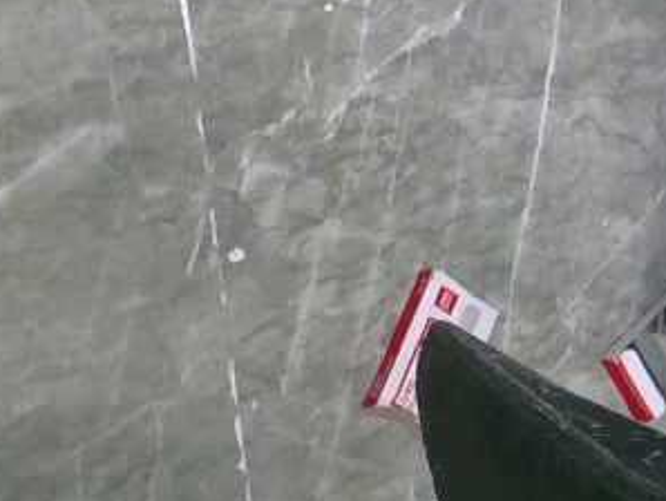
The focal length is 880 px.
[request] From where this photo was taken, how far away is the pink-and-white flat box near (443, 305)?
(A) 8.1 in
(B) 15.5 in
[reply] (B)
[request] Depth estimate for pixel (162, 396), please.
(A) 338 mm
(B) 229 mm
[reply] (A)
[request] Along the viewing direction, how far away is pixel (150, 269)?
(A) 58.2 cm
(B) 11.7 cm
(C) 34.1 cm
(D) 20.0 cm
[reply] (C)
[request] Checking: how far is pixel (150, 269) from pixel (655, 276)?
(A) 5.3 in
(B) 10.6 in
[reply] (B)
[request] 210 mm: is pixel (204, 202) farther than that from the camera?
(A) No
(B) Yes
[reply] (B)
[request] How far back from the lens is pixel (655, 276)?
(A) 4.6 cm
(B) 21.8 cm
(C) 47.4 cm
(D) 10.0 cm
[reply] (C)
